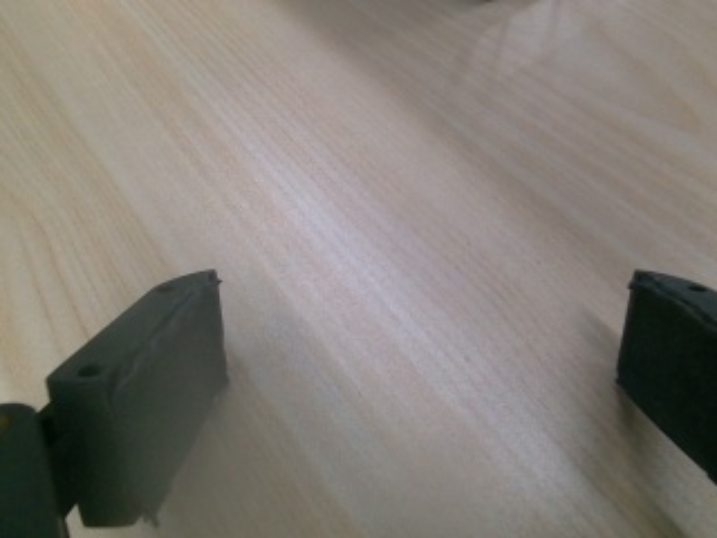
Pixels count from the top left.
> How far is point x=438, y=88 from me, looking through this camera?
18.2 centimeters
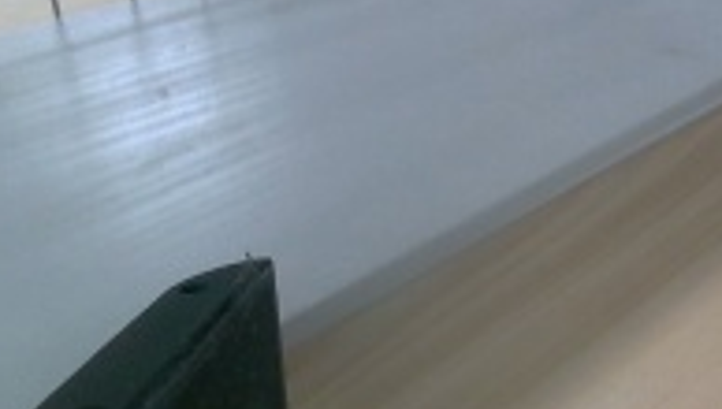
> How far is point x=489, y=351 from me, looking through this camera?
20.5 centimeters
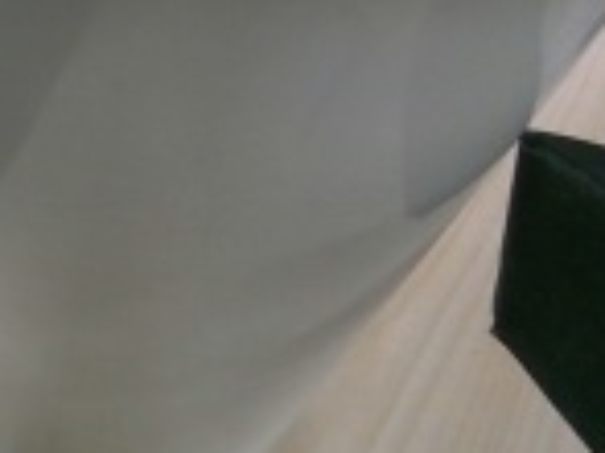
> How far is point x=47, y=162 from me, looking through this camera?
8.5 centimeters
